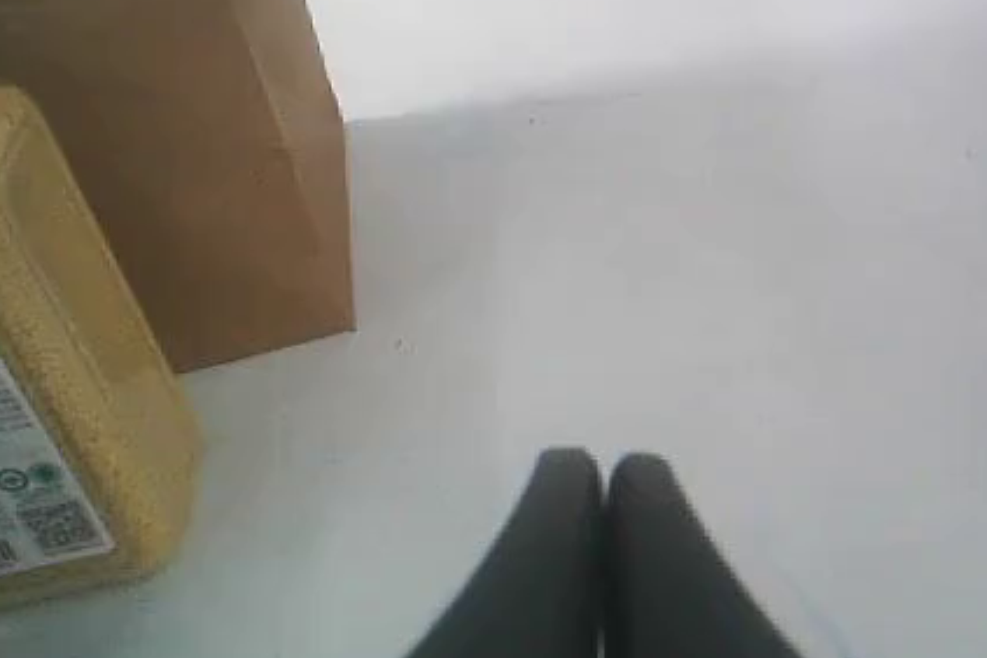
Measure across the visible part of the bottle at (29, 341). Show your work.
True span: about 13.5 cm
Edges: (29, 101), (29, 598)
Apparent span = 598 - 101 = 497 px
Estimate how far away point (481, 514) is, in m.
0.324
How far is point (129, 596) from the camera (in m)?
0.320
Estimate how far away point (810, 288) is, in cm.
37.9
